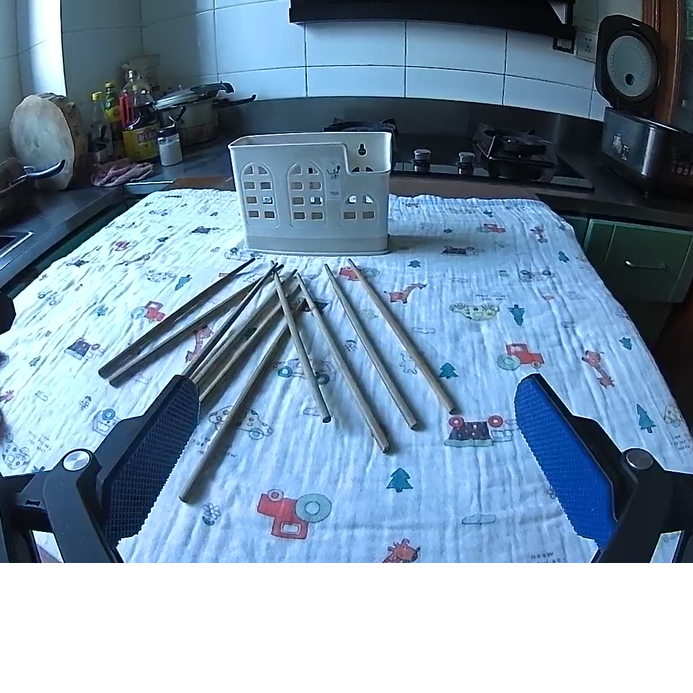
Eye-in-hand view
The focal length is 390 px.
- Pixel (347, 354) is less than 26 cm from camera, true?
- No.
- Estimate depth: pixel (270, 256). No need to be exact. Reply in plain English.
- Along the camera's viewing axis, pixel (270, 256) is 50 cm out.
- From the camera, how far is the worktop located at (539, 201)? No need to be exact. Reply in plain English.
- Measured from the camera, the worktop located at (539, 201) is 64 cm away.
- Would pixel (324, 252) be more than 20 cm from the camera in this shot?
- Yes.
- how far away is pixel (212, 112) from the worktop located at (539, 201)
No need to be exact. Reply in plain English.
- Measured point to point, the worktop located at (539, 201) and pixel (212, 112) are 102 cm apart.
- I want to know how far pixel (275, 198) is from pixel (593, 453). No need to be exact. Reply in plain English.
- The real-world distance between pixel (275, 198) and pixel (593, 453) is approximately 44 cm.
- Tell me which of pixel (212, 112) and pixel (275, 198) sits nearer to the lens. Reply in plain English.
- Out of pixel (212, 112) and pixel (275, 198), closest to the camera is pixel (275, 198).
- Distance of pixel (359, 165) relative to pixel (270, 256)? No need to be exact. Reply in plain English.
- distance from pixel (270, 256) to pixel (359, 165) is roughly 16 cm
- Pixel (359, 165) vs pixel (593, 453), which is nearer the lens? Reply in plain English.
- Of pixel (359, 165) and pixel (593, 453), the one in front from the camera's view is pixel (593, 453).
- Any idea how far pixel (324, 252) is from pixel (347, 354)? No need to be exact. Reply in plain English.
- Pixel (324, 252) and pixel (347, 354) are 19 cm apart.
